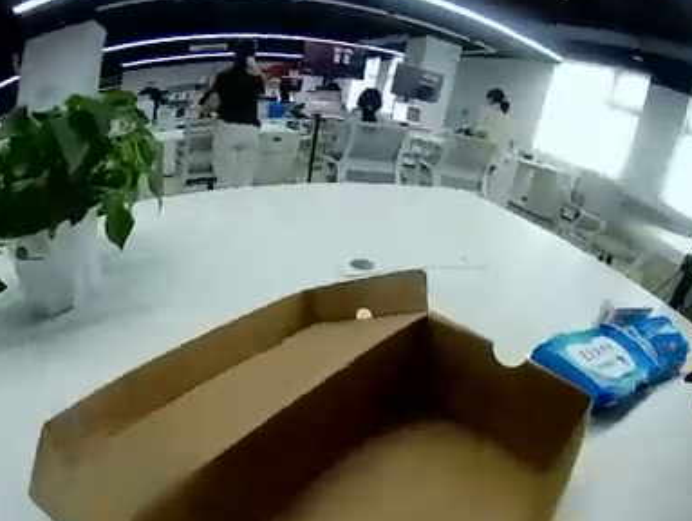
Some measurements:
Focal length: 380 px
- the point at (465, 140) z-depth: 2.9 m
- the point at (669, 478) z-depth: 0.2 m
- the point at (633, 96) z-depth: 3.4 m
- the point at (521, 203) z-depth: 4.0 m
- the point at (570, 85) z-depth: 4.1 m
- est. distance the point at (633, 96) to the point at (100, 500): 5.3 m
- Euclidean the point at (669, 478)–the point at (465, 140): 3.0 m
